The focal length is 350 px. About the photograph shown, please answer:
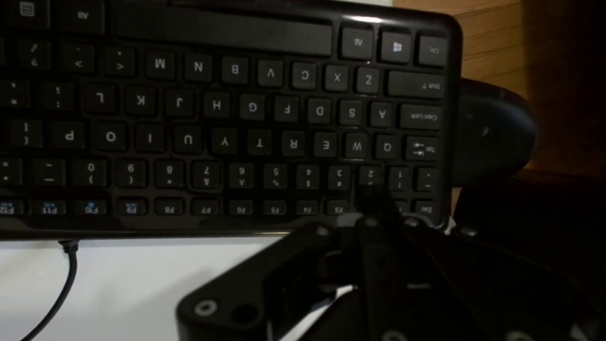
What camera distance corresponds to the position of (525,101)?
325mm

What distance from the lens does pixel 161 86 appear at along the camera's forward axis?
7.18 inches

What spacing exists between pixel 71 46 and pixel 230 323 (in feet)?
0.531

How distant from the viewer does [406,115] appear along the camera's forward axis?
0.208m

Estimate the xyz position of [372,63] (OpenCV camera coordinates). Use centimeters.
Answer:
(3.9, -6.3, 20.2)

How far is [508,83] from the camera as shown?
1.042 metres

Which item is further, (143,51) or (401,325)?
(143,51)

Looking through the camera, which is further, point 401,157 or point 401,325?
point 401,157

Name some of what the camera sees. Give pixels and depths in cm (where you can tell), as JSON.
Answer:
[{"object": "thin black cable", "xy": [72, 265]}, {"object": "Esc key", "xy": [424, 205], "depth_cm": 21.7}, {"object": "space bar", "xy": [222, 33], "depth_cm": 18.2}]

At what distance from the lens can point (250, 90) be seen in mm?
190

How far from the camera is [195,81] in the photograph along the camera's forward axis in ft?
0.599

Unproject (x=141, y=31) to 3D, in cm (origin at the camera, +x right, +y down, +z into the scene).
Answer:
(-8.3, -7.1, 17.5)

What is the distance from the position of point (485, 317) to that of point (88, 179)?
0.185m

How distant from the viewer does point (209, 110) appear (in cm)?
18.6

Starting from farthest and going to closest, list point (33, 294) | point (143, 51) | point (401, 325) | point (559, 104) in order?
point (559, 104) > point (33, 294) > point (143, 51) > point (401, 325)

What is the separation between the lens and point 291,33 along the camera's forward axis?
0.189m

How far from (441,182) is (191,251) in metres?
0.163

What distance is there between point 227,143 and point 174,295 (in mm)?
104
